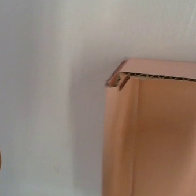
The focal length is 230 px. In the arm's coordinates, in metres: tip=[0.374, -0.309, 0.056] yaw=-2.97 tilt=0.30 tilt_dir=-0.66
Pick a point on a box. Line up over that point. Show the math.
Box: pixel (195, 126)
Going straight down, the gripper lands at: (125, 112)
Error right in the image ≈ 0.039 m
Error up in the image ≈ -0.008 m
Image right, in the arm's axes = (cos(yaw), sin(yaw)) = (cos(-2.97), sin(-2.97)) = (-0.985, -0.171)
Image up, in the arm's axes = (-sin(yaw), cos(yaw)) = (0.171, -0.985)
Move = error right × image right + error up × image up = 0.039 × (-0.985, -0.171) + (-0.008) × (0.171, -0.985) = (-0.040, 0.001) m
Goal = tip + move = (0.374, -0.309) + (-0.040, 0.001) = (0.334, -0.308) m
Length of the move = √((-0.040)² + 0.001²) = 0.040 m
Lined up before the move (within 0.02 m)? 0.040 ≥ 0.02, so no
